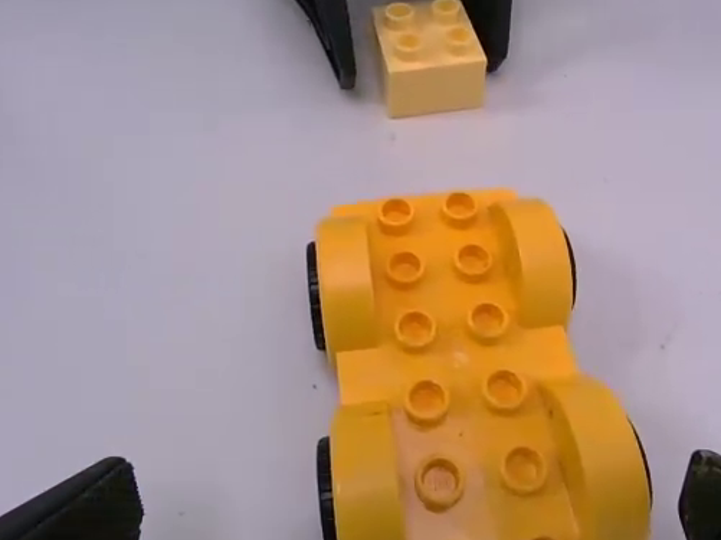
(1) relative position of the yellow lego block @ [433, 58] wrt fingertips in gripper coords
Measure in cm. Roughly is fine.
Solution: The end effector reaches the yellow lego block @ [433, 58] with its fingertips after moving 1cm right, 6cm up and 12cm forward.
